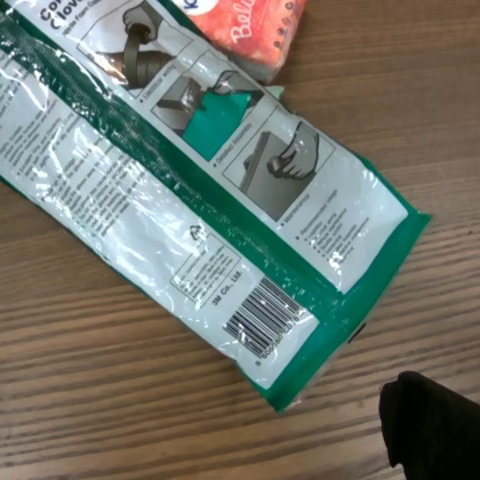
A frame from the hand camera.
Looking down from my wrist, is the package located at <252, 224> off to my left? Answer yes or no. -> no
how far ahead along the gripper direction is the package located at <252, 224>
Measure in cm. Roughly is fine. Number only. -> 13
